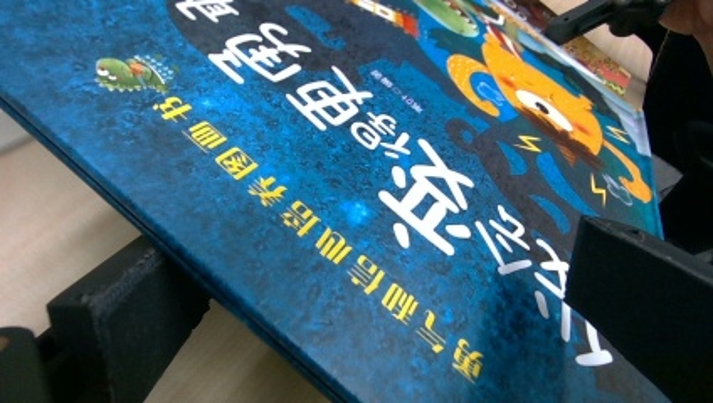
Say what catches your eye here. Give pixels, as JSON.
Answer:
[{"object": "blue book", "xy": [337, 167]}]

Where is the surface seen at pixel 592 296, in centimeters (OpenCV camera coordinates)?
(5.2, 2.1, 8.0)

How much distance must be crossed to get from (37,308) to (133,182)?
0.298ft

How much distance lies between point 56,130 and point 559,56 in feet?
0.916

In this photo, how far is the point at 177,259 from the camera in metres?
0.066

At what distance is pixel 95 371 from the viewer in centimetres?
5.4

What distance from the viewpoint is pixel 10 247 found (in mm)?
126

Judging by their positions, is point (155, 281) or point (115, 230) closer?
point (155, 281)

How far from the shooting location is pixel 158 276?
6.5 cm

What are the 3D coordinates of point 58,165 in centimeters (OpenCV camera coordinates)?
(-11.9, -1.5, 14.5)

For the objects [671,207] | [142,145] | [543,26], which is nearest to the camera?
[142,145]

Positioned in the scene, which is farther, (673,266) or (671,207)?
(671,207)

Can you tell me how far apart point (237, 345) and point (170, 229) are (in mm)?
85

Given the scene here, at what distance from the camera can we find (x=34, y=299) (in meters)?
0.121

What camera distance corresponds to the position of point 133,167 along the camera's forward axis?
0.070 meters

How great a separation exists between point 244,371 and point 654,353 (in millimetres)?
120

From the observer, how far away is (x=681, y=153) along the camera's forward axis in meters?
0.403

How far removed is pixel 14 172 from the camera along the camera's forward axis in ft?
0.452
